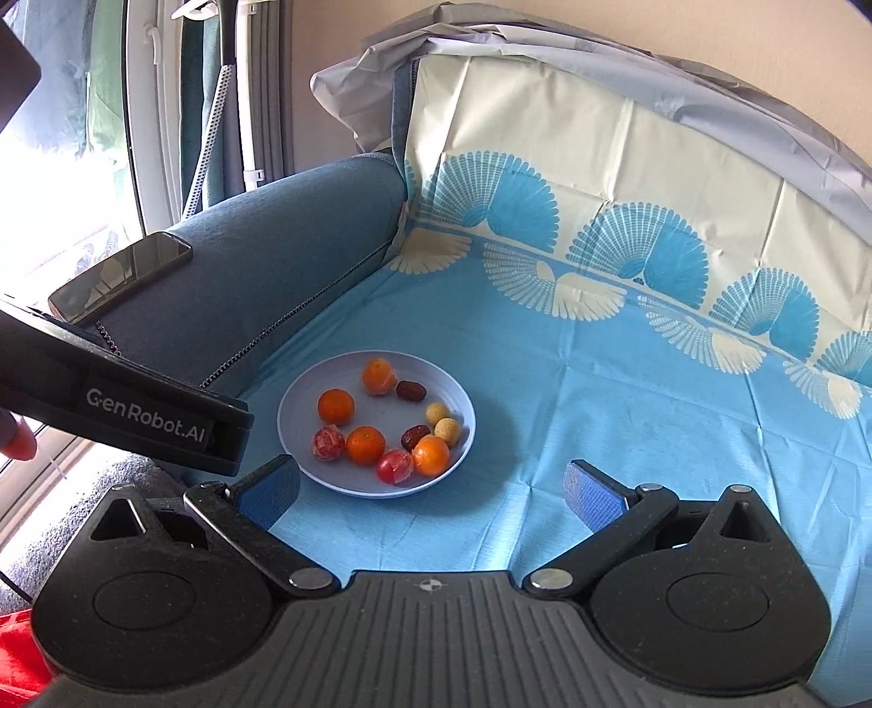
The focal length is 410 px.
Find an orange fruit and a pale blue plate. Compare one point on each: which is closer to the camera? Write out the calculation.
Orange fruit: at (364, 443), depth ~ 36.5 cm
Pale blue plate: at (392, 414), depth ~ 42.7 cm
Depths: 36.5 < 42.7
Closer to the camera: orange fruit
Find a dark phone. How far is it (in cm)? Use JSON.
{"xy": [98, 288], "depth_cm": 28.6}
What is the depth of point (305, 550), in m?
0.305
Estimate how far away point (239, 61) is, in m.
0.598
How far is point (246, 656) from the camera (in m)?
0.038
